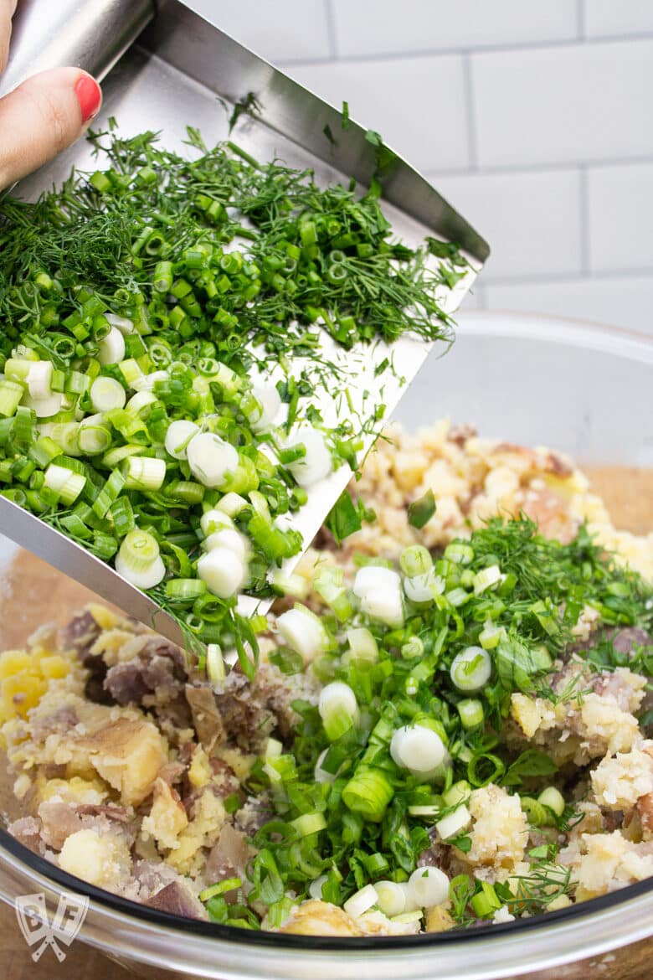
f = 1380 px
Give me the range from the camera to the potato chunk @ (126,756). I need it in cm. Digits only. 49.4
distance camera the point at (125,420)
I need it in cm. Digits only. 48.8
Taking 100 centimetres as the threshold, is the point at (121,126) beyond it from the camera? No.
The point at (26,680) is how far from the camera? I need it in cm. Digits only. 53.6
